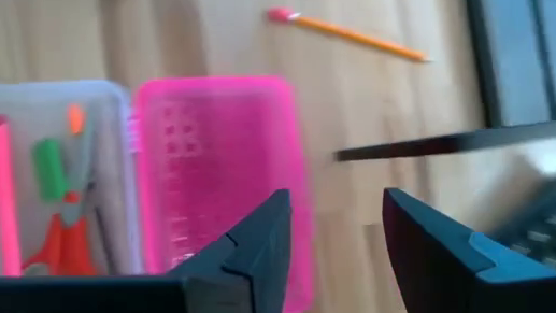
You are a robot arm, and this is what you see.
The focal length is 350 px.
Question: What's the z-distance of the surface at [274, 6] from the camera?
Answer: 35.2 cm

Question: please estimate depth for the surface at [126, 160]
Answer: 28.4 cm

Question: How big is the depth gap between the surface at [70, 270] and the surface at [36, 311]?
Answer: 25.3 cm

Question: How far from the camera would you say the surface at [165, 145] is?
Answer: 32.1 cm

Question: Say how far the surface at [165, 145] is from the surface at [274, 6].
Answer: 17.5 cm

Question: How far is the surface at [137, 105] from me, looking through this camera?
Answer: 29.4 cm

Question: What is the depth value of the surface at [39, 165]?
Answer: 29.6 cm

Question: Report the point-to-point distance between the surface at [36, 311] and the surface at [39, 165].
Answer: 30.6 cm

